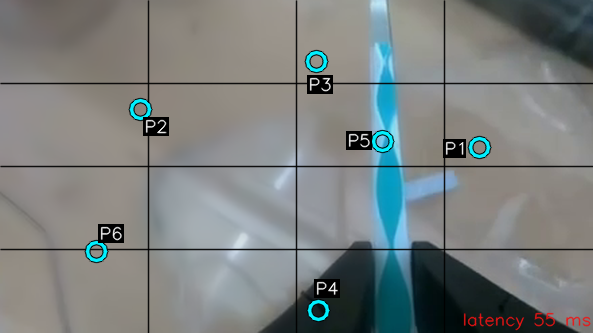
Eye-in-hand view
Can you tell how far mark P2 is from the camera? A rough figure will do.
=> It's 0.23 m away.
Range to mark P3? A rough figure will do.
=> About 0.23 m from the camera.
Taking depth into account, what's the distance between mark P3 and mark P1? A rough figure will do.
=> Roughly 0.10 m in a straight line.
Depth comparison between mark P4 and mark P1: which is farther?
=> The farther one is mark P1.
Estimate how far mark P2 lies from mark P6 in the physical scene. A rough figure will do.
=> roughly 0.07 m
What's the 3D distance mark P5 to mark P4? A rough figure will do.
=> Just about 0.06 m.
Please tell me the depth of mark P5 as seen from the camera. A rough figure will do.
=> The depth is 0.12 m.
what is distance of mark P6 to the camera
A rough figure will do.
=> The depth is 0.20 m.
